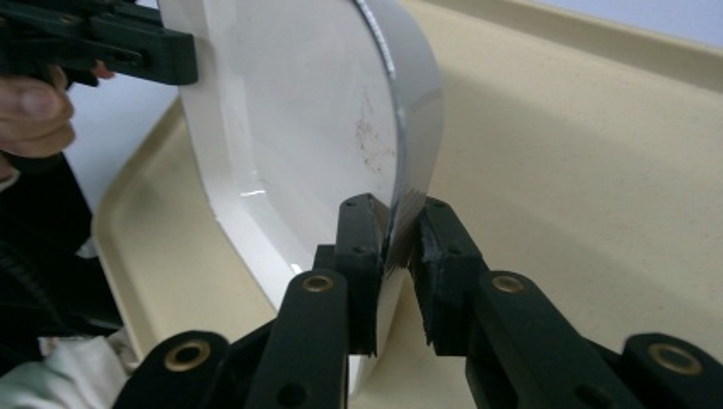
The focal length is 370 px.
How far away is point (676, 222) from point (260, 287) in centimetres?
17.7

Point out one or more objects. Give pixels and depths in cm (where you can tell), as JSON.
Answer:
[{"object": "tray", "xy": [578, 171], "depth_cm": 14.3}, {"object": "dish", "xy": [290, 109]}]

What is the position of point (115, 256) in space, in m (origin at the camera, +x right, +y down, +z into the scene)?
(-0.173, 0.037, 0.259)

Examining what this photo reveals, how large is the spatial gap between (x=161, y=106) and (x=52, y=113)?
0.510 ft

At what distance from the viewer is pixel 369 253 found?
0.08m

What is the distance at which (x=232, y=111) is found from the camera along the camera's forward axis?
187 mm

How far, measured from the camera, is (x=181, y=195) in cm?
25.5

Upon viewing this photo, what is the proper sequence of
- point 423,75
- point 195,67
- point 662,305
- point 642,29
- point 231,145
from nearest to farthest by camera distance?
1. point 423,75
2. point 662,305
3. point 642,29
4. point 195,67
5. point 231,145

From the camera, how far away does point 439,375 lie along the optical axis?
0.468 feet

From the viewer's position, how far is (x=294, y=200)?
17.3 centimetres

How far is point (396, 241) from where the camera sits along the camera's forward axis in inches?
3.40

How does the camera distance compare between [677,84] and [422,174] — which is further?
[677,84]

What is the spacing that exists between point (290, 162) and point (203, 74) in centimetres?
6.2

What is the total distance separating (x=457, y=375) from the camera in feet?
0.46

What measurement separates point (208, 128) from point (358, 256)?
0.15 m

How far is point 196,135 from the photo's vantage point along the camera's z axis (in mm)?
194

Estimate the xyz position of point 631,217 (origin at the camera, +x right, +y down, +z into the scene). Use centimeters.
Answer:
(9.6, 0.5, 13.0)

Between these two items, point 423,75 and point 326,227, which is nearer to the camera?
point 423,75
